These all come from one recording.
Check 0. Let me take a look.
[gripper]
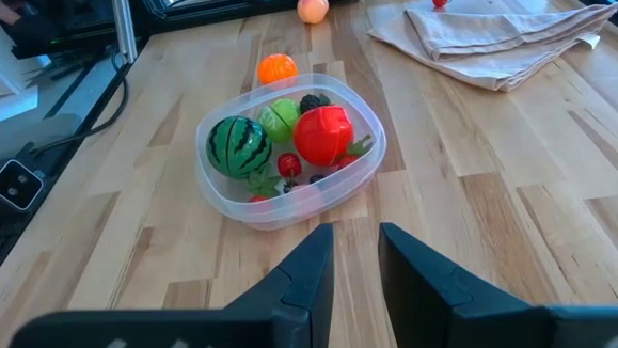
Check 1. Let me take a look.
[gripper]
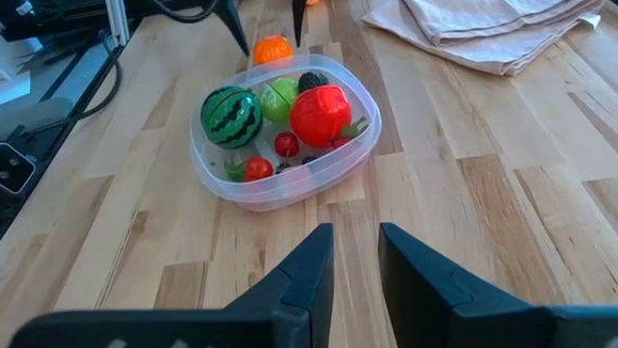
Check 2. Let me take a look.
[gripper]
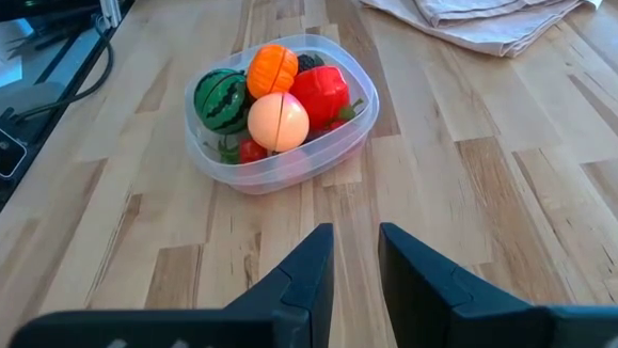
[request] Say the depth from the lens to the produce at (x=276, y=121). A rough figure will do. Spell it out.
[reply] Twenty-seven centimetres.
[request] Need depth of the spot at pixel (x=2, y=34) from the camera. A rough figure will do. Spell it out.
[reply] Sixty-three centimetres.
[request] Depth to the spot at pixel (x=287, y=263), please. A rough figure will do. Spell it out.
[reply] Eight centimetres.
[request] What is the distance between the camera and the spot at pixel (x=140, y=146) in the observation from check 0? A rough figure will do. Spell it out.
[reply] Forty-three centimetres.
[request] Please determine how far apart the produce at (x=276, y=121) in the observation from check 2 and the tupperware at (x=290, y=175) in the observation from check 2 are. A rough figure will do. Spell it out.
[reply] Four centimetres.
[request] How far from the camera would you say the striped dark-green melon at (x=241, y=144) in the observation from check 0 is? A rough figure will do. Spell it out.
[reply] Thirty-one centimetres.
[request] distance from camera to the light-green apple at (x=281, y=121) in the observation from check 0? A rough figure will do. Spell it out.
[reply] Thirty-three centimetres.
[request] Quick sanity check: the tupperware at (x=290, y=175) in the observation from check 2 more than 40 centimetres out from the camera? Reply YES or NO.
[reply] NO.
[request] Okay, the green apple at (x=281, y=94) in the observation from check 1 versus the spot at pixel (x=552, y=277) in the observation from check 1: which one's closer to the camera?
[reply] The spot at pixel (x=552, y=277) in the observation from check 1.
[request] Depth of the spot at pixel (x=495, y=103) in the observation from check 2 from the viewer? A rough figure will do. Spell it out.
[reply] Thirty-two centimetres.
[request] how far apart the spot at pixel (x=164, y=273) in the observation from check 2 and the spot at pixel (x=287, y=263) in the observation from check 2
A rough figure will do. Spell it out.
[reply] Twenty-three centimetres.
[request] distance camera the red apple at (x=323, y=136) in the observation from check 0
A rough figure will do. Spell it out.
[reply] Thirty centimetres.
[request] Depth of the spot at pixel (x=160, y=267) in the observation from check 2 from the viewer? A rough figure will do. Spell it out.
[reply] Twenty-seven centimetres.
